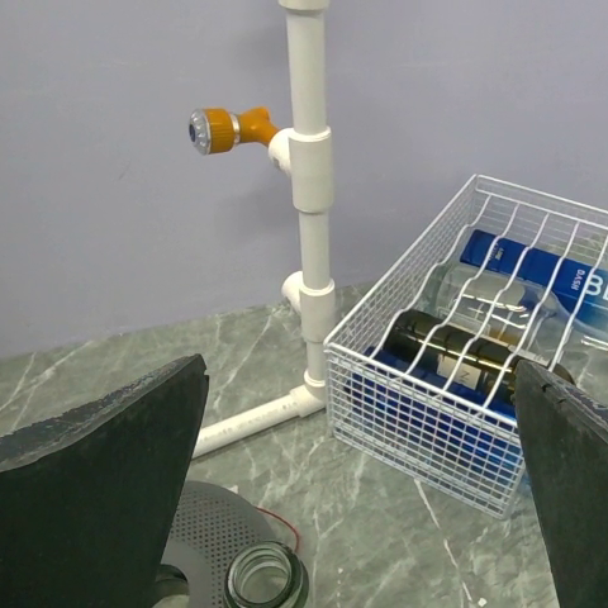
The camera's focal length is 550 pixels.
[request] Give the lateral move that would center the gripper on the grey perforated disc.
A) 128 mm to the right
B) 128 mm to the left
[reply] B
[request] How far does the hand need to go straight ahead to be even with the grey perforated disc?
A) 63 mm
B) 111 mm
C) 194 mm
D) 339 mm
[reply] A
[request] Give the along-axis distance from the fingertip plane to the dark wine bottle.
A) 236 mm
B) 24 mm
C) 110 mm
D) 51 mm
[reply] A
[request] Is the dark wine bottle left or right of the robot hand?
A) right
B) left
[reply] A
